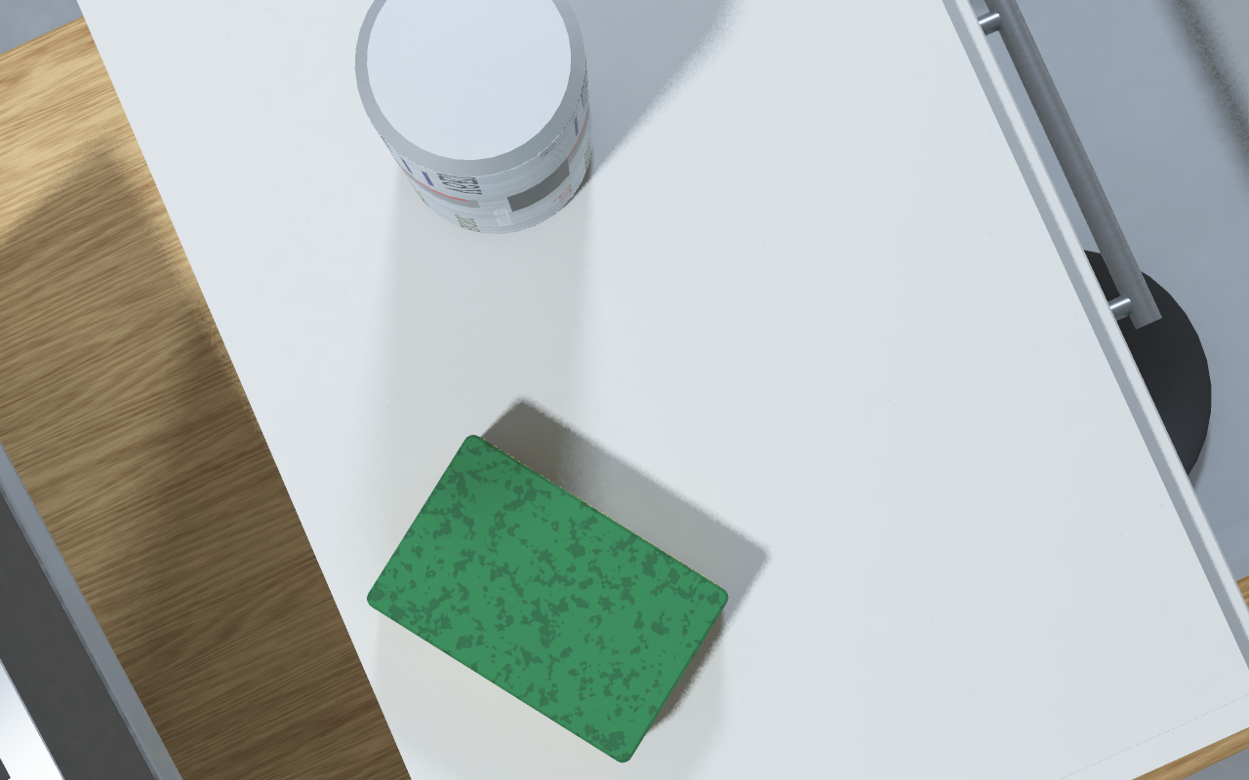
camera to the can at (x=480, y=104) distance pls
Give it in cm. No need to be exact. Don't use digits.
fifty-six centimetres
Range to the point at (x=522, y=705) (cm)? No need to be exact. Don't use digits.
sixty-seven centimetres
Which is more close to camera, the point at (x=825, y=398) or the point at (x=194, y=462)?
the point at (x=825, y=398)
